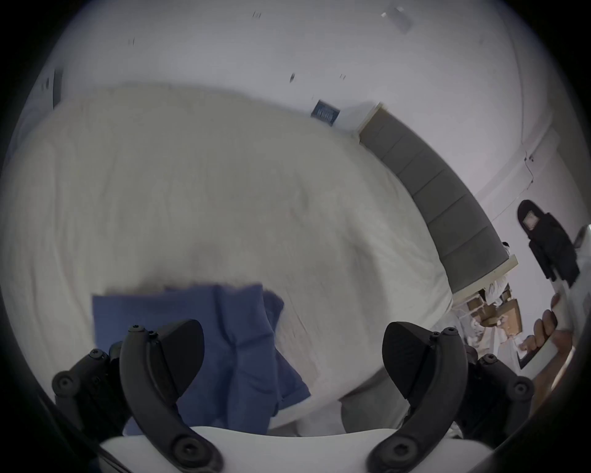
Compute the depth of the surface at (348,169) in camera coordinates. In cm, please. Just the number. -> 64.8
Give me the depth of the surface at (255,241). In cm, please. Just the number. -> 29.2
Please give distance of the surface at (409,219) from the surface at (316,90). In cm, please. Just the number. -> 92.4
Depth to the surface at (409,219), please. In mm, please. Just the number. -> 639
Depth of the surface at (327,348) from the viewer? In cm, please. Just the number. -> 24.2
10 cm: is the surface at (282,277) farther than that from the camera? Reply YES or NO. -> YES
